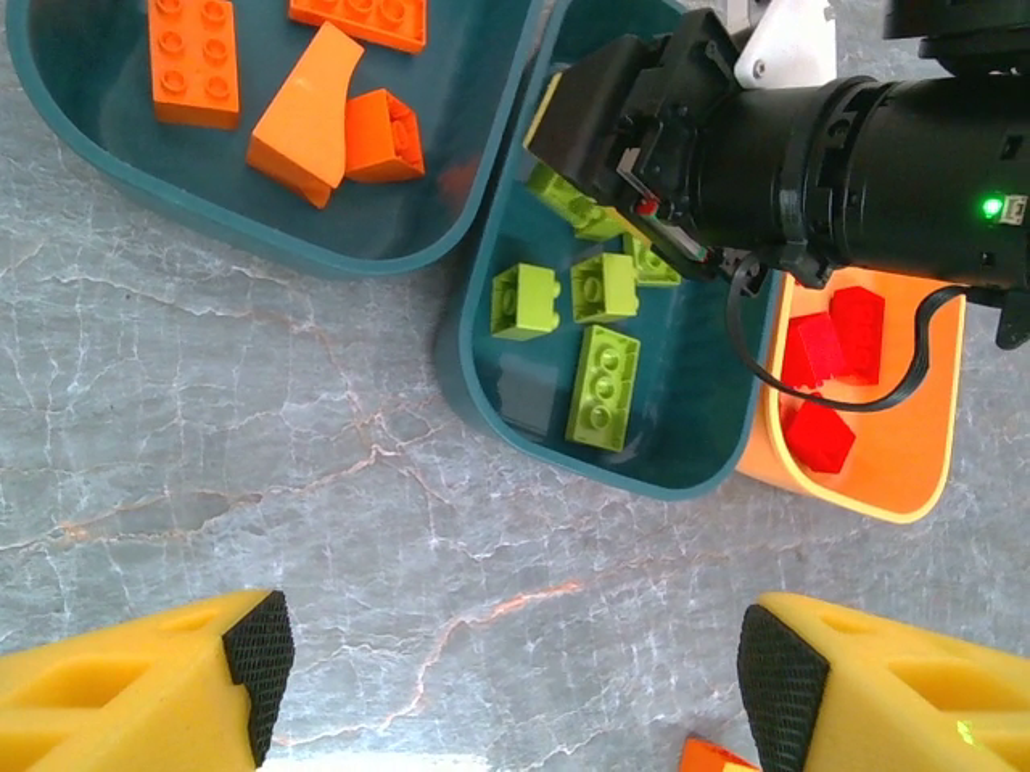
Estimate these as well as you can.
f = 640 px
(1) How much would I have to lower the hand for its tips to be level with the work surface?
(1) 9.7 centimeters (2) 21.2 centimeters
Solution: (2)
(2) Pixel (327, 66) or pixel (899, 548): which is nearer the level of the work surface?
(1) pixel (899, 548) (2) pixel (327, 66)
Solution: (1)
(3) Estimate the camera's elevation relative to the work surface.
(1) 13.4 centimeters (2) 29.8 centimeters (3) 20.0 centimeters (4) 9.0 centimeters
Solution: (2)
